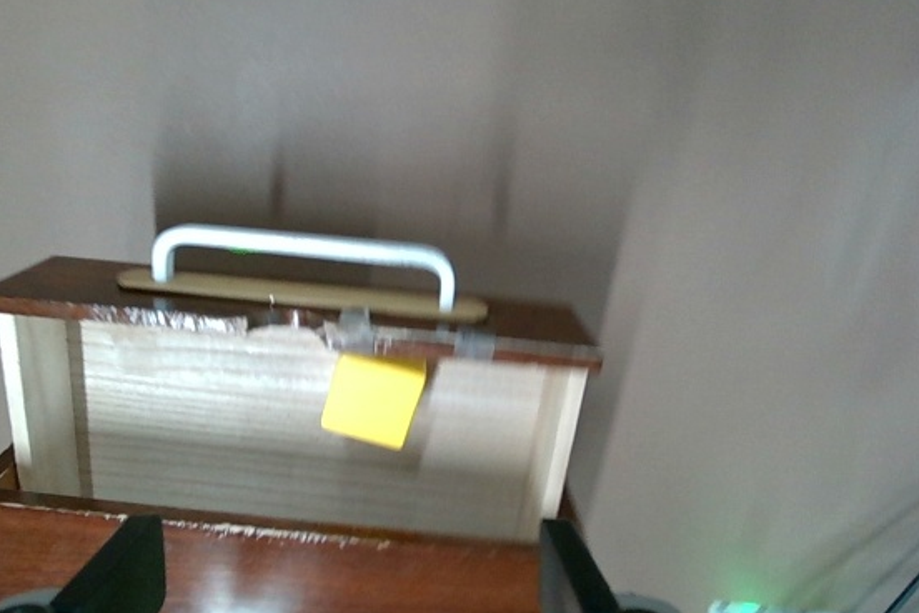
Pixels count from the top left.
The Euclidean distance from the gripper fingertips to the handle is 21.0 cm.
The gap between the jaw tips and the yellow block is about 18.9 cm.
